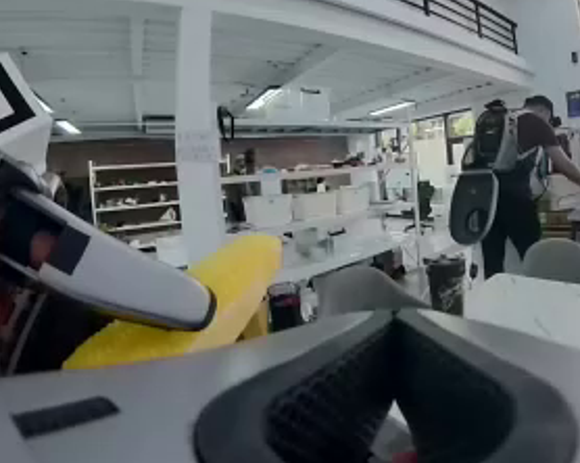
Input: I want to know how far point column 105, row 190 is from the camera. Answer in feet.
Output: 19.6 ft.
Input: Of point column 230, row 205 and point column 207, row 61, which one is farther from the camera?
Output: Point column 230, row 205.
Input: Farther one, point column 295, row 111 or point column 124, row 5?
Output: Point column 295, row 111.
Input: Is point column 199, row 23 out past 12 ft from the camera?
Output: No.
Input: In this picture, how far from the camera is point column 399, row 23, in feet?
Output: 8.8 ft.
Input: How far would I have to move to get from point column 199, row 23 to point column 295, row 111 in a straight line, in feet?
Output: 3.4 ft.
